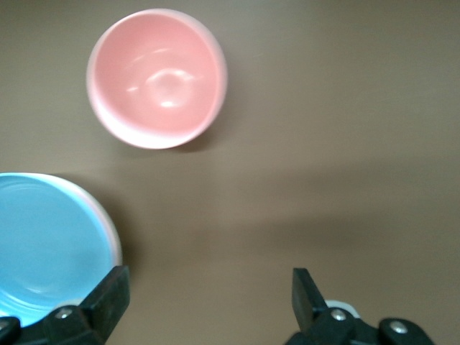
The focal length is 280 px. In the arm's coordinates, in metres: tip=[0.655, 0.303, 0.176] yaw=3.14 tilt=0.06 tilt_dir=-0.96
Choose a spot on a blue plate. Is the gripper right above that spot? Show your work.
Blue plate: pixel (43, 244)
Spot straight below the gripper: (227, 212)
Gap right in the picture ≈ -0.227 m
Gap up in the picture ≈ -0.036 m
Picture right, in the arm's axes = (cos(yaw), sin(yaw)) = (cos(3.14), sin(3.14)) = (-1.000, 0.002)
Picture up, in the arm's axes = (-sin(yaw), cos(yaw)) = (-0.002, -1.000)
Move = gap right * picture right + gap up * picture up = -0.227 * (-1.000, 0.002) + (-0.036) * (-0.002, -1.000) = (0.227, 0.036) m
Goal = tip + move = (0.655, 0.303) + (0.227, 0.036) = (0.882, 0.339) m
Distance to move = sqrt(0.227^2 + 0.036^2) = 0.230 m
Lined up (within 0.02 m)? 0.230 >= 0.02, so no
